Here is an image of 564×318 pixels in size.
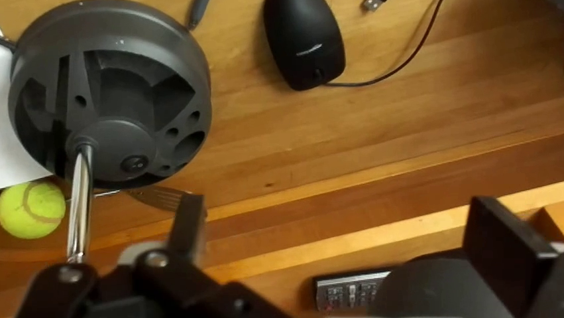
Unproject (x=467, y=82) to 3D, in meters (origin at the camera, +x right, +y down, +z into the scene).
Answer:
(0.191, -0.079, 0.523)

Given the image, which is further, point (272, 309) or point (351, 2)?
point (351, 2)

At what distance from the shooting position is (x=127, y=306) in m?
0.108

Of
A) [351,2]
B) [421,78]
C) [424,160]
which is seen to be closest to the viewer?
[351,2]

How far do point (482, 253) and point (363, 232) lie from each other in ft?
0.856

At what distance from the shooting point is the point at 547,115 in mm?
586

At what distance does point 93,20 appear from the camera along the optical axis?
0.354m

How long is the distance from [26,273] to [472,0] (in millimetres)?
581

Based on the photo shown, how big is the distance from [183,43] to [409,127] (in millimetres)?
282

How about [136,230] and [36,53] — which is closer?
[36,53]

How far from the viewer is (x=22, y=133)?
1.245 ft

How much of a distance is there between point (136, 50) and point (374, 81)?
9.65 inches

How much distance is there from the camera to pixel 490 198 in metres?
0.155

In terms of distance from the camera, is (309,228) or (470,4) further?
(309,228)

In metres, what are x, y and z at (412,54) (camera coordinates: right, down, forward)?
(0.122, -0.099, 0.472)

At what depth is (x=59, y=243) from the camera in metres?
0.570

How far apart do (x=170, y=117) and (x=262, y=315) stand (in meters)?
0.308

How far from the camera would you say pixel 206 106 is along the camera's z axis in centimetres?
40.1

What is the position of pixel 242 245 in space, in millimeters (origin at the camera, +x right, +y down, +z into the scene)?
(-50, 107, 598)

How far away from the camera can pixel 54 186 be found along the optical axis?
477 mm

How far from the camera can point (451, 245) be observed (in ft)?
1.375

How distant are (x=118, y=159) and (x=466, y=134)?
0.400 metres

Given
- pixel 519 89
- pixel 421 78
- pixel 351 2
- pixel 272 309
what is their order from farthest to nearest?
pixel 519 89, pixel 421 78, pixel 351 2, pixel 272 309
